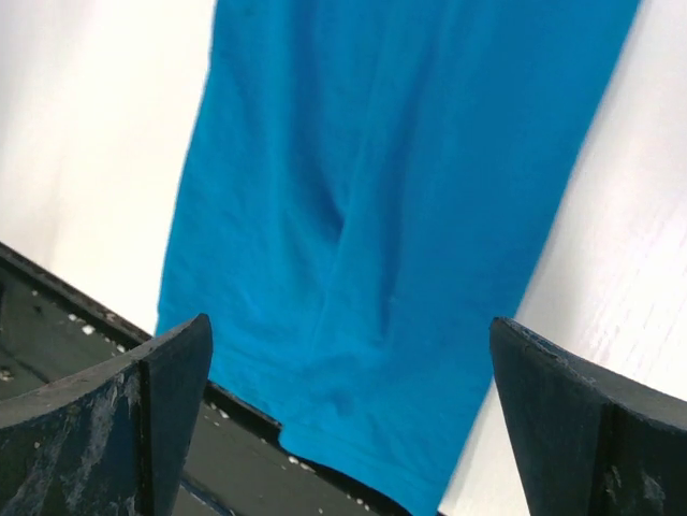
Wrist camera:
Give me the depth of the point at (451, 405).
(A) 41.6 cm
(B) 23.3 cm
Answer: (B) 23.3 cm
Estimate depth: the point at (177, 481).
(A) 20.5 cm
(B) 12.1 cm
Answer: (B) 12.1 cm
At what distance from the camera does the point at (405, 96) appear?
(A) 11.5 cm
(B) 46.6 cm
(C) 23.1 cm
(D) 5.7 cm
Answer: (C) 23.1 cm
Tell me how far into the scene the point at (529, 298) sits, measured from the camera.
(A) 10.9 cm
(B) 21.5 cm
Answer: (B) 21.5 cm
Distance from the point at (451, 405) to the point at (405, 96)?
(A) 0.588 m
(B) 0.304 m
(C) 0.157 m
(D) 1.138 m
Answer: (C) 0.157 m
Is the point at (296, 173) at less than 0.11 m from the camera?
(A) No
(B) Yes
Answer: (A) No
